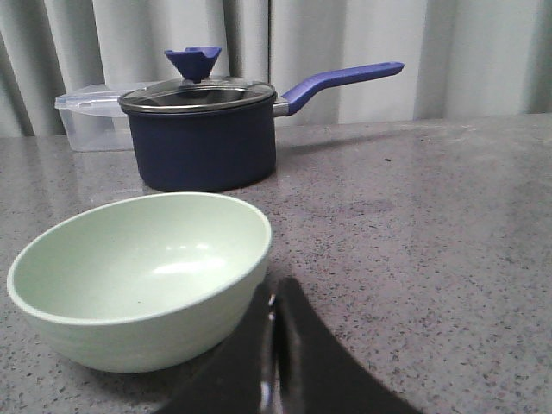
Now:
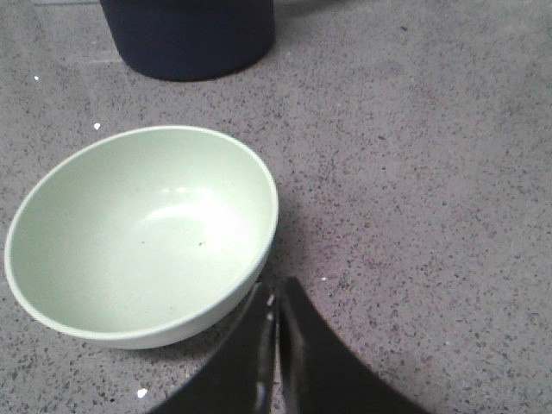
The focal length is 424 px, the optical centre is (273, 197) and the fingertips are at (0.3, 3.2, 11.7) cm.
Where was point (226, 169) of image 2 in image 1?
[227, 229]
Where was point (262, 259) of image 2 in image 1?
[258, 264]
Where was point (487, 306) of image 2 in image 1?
[492, 351]
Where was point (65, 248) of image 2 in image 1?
[63, 292]
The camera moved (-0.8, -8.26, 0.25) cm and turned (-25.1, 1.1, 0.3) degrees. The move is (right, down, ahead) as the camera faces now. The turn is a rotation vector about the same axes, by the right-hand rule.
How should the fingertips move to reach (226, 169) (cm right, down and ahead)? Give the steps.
Match in image 1: (227, 229)
Lens distortion: small
With the camera's turn undone = (227, 229) rotated by (25.1, -1.1, -0.3) degrees = (215, 36)
Shift in y = 36 - 169 = -133 px
Pixels from centre = 36 - 197 = -161 px
Depth = (focal length * move down - pixels from centre * move ahead) / shift = (424 * (-8.26) - (-161) * 0.25) / (-133) = (-3502.24 - (-40.25)) / (-133) = -3461.99 / (-133) = 26.0 cm
Right of the camera = (x - centre x) * depth / focal length = (226 - 273) * 26.0 / 424 = -2.9 cm
Down from the camera = (y - centre y) * depth / focal length = (169 - 197) * 26.0 / 424 = -1.7 cm
Offset = (right, down, depth) - fingertips = (-2.9, -1.7, 26.0) - (0.3, 3.2, 11.7) = (-3.2, -4.9, 14.3) cm
Between the fingers? no
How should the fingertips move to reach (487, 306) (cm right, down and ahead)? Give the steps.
Match in image 1: (492, 351)
Lens distortion: small
With the camera's turn undone = (492, 351) rotated by (25.1, -1.1, -0.3) degrees = (470, 157)
Shift in y = 157 - 306 = -149 px
Pixels from centre = 157 - 197 = -40 px
Depth = (focal length * move down - pixels from centre * move ahead) / shift = (424 * (-8.26) - (-40) * 0.25) / (-149) = (-3502.24 - (-10)) / (-149) = -3492.24 / (-149) = 23.4 cm
Right of the camera = (x - centre x) * depth / focal length = (487 - 273) * 23.4 / 424 = 11.8 cm
Down from the camera = (y - centre y) * depth / focal length = (306 - 197) * 23.4 / 424 = 6.0 cm
Offset = (right, down, depth) - fingertips = (11.8, 6.0, 23.4) - (0.3, 3.2, 11.7) = (11.5, 2.8, 11.7) cm
Between the fingers? no
